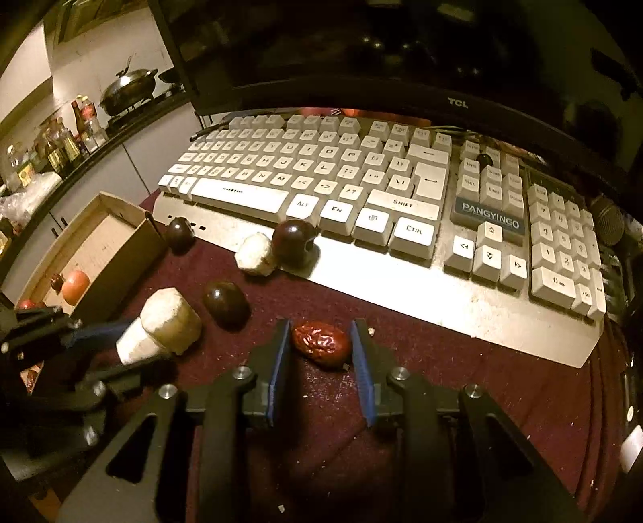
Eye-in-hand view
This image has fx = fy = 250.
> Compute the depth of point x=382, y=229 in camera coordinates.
approx. 138 millimeters
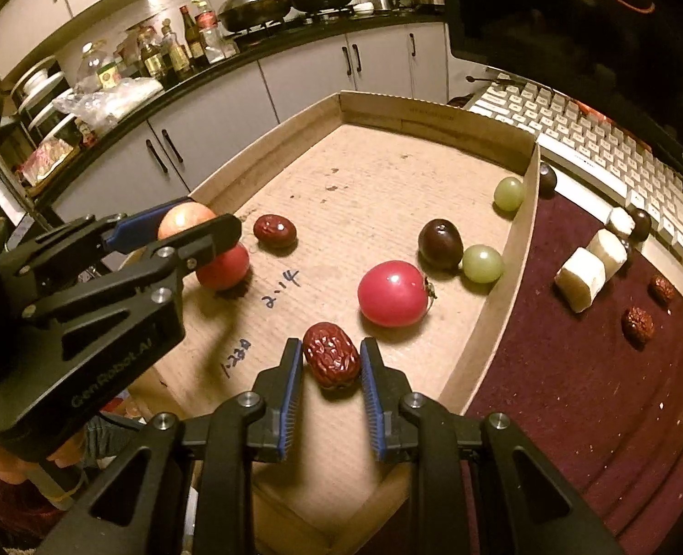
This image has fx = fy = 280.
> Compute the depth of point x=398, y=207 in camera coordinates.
approx. 187 millimeters
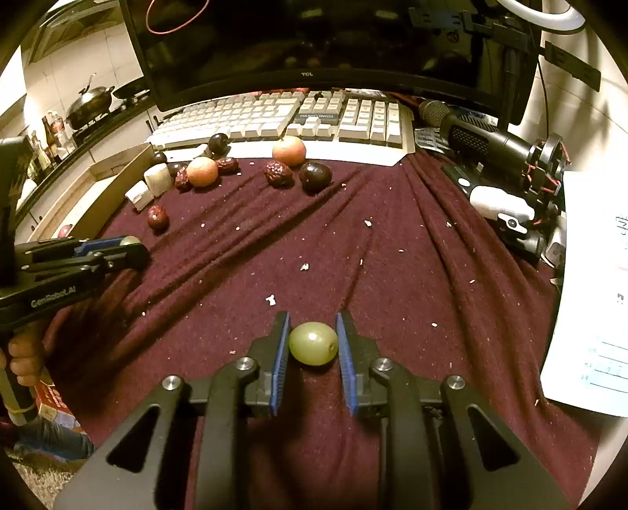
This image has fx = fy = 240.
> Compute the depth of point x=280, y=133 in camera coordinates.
approx. 271 millimeters
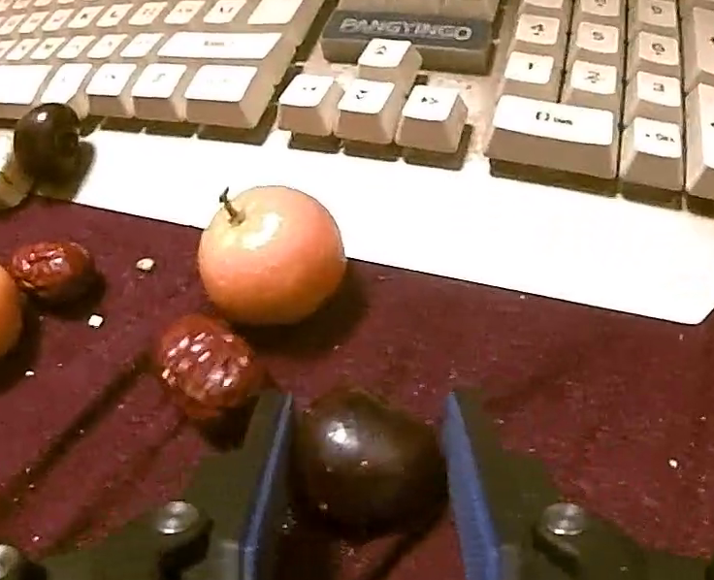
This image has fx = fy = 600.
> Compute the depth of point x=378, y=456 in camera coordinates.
approx. 107 millimeters
